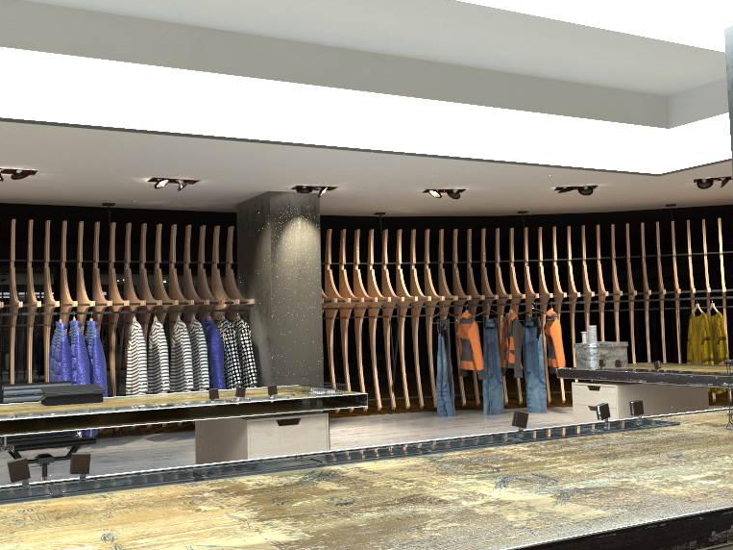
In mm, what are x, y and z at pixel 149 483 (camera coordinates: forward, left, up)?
(2577, 650, -622)

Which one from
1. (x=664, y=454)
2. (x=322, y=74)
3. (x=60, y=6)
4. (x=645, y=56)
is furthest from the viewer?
(x=645, y=56)

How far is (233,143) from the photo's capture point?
7.26 meters

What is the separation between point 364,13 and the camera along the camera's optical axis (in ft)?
14.0

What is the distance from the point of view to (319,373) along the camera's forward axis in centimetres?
995

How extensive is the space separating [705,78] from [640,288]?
17.8 m

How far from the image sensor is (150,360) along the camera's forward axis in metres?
9.88

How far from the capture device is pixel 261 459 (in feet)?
9.62

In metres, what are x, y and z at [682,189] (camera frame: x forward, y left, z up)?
(10.53, -3.95, 1.06)

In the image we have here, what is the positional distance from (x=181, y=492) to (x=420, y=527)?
2.73 ft

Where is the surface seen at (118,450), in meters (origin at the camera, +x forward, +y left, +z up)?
(8.82, 2.54, -1.79)

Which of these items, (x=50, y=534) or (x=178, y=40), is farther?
(x=178, y=40)

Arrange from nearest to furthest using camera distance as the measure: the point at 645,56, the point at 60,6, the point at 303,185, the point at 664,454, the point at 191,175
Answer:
the point at 664,454
the point at 60,6
the point at 645,56
the point at 191,175
the point at 303,185

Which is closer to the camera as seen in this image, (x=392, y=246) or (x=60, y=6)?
(x=60, y=6)

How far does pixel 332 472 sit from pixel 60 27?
2.64m

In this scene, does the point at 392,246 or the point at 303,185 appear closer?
the point at 303,185

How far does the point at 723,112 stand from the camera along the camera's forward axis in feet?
18.3

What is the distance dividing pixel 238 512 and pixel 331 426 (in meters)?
8.26

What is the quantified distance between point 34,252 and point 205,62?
499 inches

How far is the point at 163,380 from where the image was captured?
9294mm

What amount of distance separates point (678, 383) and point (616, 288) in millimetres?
4960

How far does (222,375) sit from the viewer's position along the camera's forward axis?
970 cm

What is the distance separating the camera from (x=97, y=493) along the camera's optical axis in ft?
8.17
